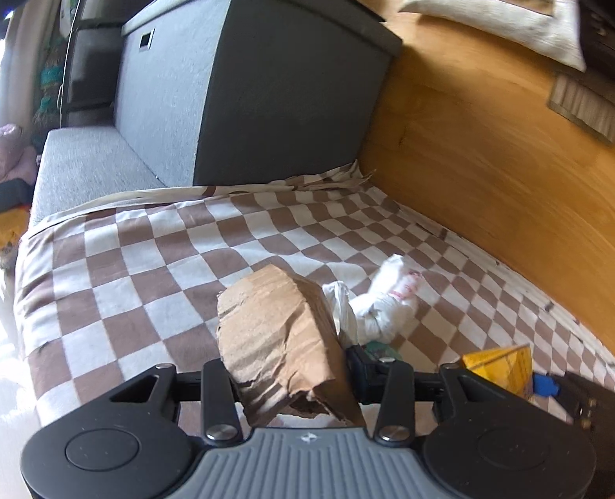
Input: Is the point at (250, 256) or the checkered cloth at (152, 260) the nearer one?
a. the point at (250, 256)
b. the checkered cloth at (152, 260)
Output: b.
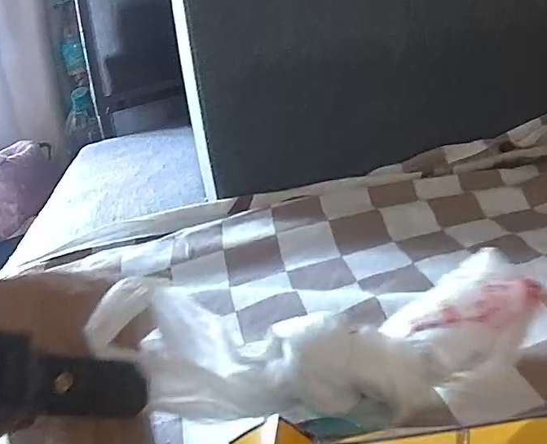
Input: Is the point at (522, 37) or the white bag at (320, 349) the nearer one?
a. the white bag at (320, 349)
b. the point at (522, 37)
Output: a.
